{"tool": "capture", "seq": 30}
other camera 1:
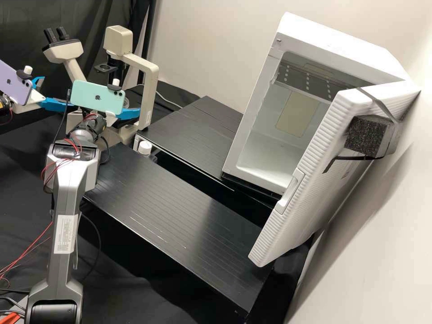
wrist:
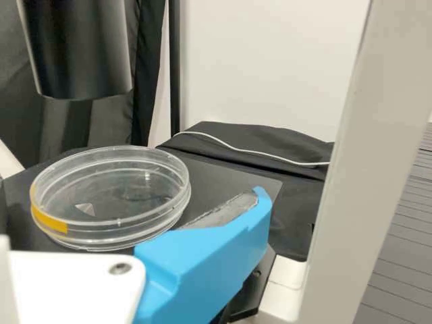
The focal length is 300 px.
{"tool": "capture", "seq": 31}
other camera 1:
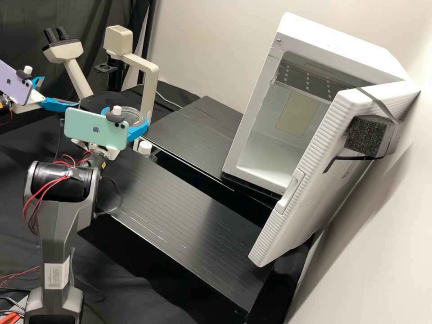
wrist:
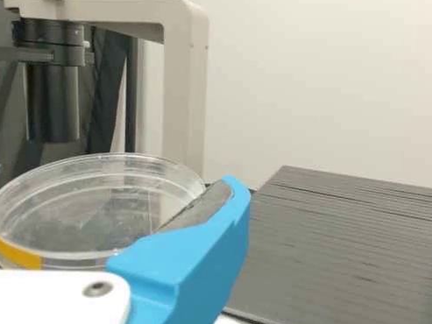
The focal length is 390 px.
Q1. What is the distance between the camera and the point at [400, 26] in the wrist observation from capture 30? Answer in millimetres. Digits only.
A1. 81

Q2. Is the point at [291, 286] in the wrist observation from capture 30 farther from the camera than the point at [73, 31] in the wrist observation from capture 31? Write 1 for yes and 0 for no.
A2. 0

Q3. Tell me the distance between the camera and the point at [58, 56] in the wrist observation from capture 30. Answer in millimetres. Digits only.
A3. 132

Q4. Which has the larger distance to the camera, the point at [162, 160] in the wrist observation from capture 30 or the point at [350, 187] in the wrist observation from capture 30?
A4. point at [162, 160] in the wrist observation from capture 30

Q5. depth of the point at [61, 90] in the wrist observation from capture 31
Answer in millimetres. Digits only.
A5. 361

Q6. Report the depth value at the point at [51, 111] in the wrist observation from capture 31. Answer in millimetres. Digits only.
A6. 363

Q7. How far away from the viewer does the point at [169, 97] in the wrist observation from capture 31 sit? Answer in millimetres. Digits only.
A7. 312

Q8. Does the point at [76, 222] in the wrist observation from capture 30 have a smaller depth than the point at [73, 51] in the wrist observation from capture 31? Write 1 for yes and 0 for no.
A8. 1

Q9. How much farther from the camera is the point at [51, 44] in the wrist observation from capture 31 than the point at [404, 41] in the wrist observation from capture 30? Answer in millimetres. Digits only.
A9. 262

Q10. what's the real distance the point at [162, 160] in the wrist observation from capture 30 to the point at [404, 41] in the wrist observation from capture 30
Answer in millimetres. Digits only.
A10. 167

